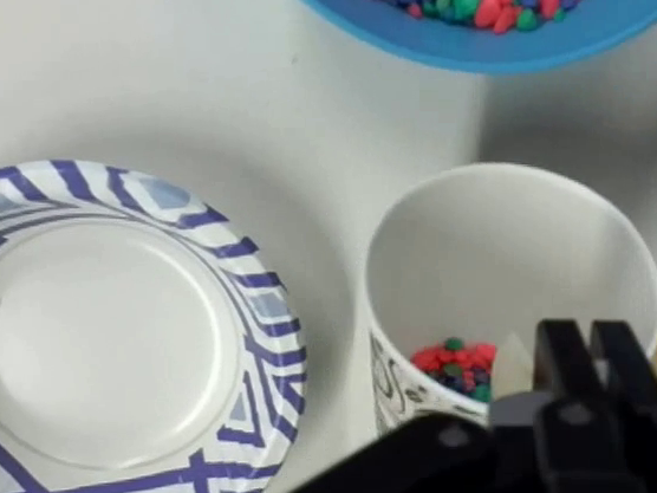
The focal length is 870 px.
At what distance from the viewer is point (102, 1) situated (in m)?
0.314

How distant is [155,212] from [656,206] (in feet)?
0.646

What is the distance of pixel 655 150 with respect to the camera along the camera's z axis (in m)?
0.338

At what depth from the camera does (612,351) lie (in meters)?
0.148

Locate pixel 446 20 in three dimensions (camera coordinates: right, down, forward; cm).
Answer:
(3.7, -7.0, 27.3)

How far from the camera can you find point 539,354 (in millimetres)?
155

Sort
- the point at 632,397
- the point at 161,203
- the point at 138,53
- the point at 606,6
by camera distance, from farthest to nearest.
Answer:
1. the point at 138,53
2. the point at 161,203
3. the point at 606,6
4. the point at 632,397

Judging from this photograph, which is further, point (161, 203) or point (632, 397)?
point (161, 203)

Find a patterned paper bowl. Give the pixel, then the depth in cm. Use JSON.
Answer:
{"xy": [89, 345], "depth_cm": 33.5}

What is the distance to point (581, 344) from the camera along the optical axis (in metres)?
0.152

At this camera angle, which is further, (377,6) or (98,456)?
(98,456)

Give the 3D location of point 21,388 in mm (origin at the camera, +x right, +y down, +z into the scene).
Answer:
(-113, 53, 336)

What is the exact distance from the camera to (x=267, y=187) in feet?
1.091

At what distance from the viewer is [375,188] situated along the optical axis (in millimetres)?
334

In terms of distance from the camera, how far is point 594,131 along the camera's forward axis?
0.335 meters

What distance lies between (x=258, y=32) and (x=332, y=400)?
0.481 feet

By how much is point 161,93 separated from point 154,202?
0.168 feet

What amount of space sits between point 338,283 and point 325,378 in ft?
0.135

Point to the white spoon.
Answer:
[509, 368]
